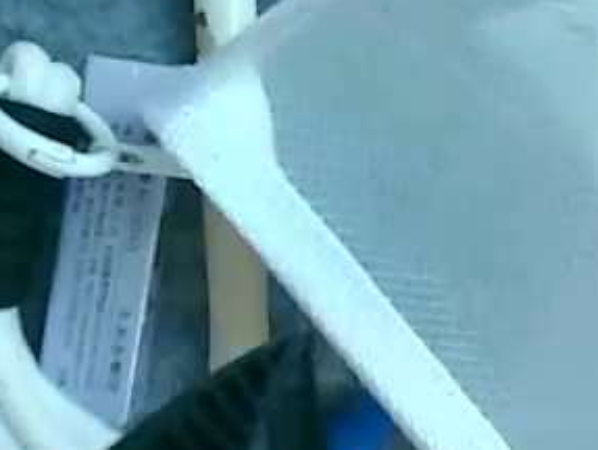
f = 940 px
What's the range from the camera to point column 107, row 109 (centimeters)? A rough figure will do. About 15 cm
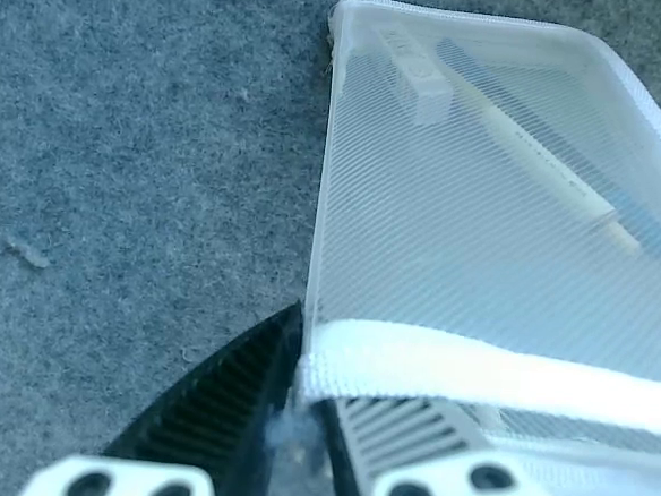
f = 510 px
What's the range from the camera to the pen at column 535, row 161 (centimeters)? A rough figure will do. About 23 cm
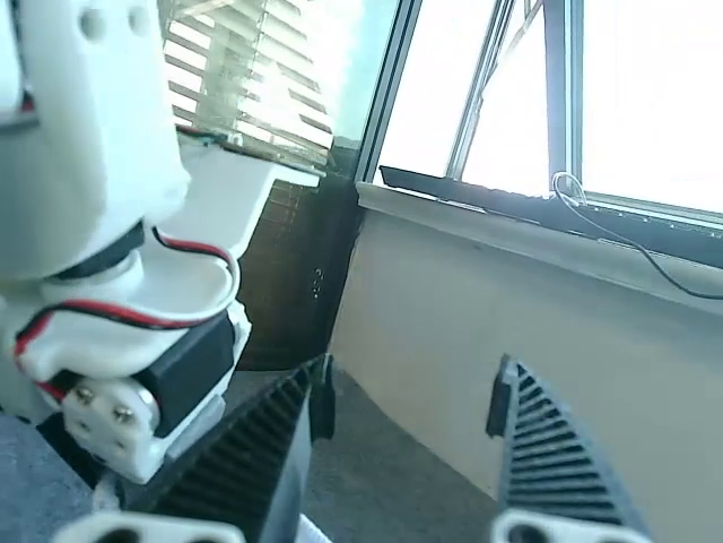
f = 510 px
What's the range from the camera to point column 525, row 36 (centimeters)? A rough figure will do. About 83 cm
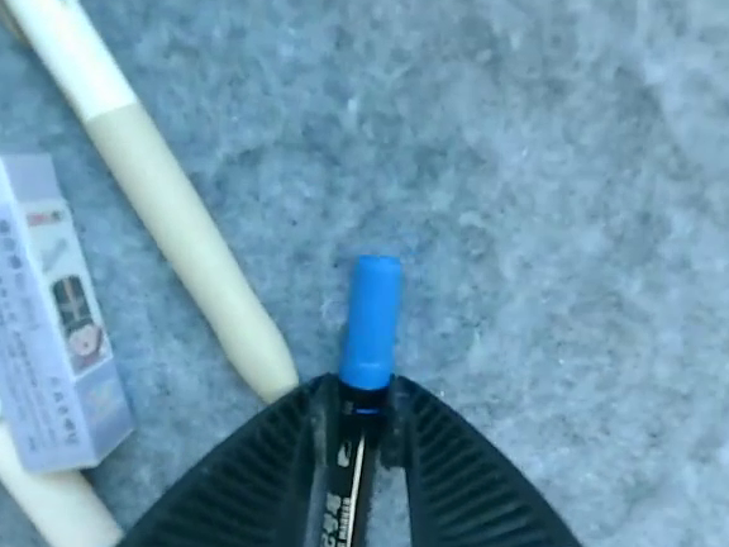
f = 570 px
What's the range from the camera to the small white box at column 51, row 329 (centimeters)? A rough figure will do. About 11 cm
